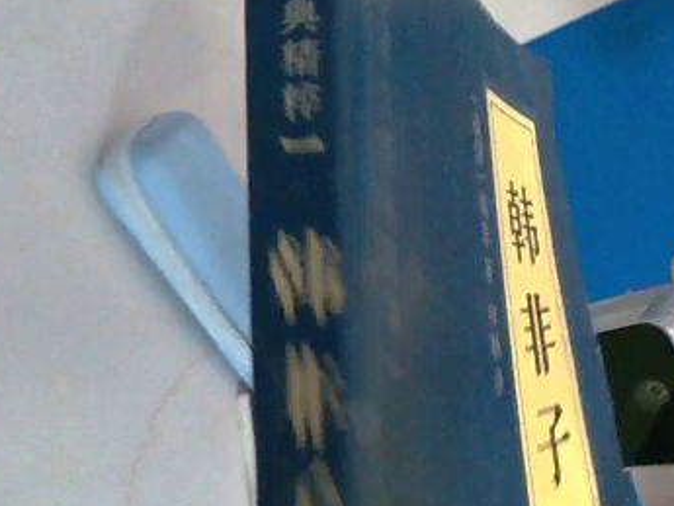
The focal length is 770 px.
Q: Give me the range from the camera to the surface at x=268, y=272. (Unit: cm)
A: 7.1 cm
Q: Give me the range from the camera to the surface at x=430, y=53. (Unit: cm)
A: 10.9 cm
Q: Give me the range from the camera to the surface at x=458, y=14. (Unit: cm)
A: 12.6 cm
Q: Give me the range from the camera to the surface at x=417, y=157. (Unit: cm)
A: 9.9 cm
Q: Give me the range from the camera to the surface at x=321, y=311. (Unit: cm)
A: 6.9 cm
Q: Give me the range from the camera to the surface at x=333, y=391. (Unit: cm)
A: 6.7 cm
